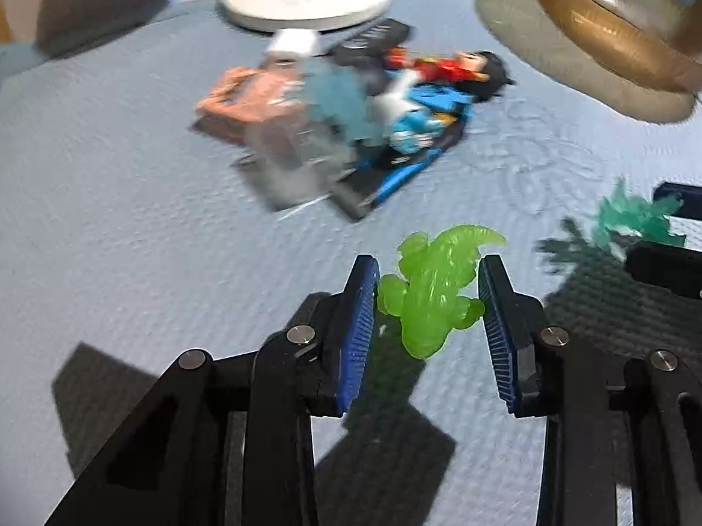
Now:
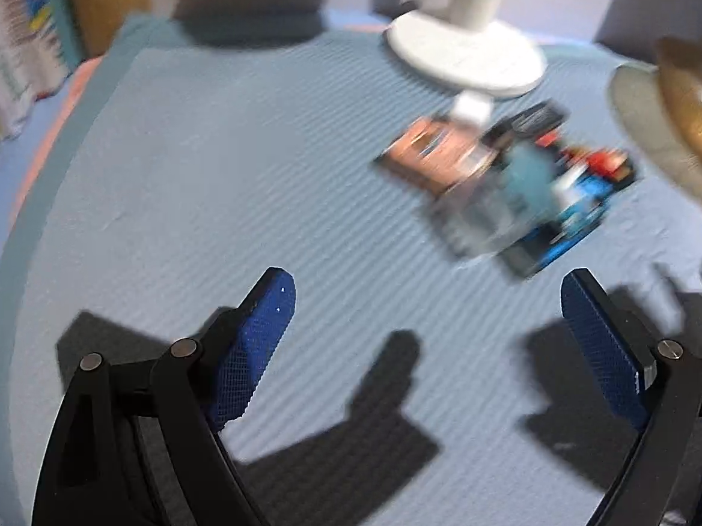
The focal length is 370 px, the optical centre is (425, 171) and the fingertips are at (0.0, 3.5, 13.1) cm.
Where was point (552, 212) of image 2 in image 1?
[376, 132]
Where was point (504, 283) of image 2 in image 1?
[336, 228]
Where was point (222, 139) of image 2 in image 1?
[63, 139]
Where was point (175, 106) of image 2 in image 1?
[29, 122]
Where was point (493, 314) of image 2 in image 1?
[325, 268]
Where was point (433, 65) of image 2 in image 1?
[266, 13]
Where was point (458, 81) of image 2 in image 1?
[294, 24]
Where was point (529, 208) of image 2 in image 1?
[345, 132]
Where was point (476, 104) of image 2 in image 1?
[299, 38]
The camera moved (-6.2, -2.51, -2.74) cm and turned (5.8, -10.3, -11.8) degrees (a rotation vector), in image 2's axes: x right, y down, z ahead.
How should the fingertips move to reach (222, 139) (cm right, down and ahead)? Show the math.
Same point in image 1: (63, 139)
Lens distortion: too large to triangulate
Depth by eye ~ 22.6 cm
Right of the camera ~ -13.9 cm
Down from the camera ~ -2.2 cm
From the fingertips = (right, down, depth) - fingertips = (-13.9, -2.2, 22.6) - (0.0, 3.5, 13.1) = (-13.9, -5.7, 9.5) cm
Between the fingers? no
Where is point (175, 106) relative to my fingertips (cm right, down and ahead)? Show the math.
Same point in image 1: (29, 122)
Lens distortion: too large to triangulate
Depth by eye ~ 23.6 cm
Right of the camera ~ -19.4 cm
Down from the camera ~ -5.0 cm
From the fingertips = (right, down, depth) - fingertips = (-19.4, -5.0, 23.6) - (0.0, 3.5, 13.1) = (-19.4, -8.5, 10.5) cm
Between the fingers? no
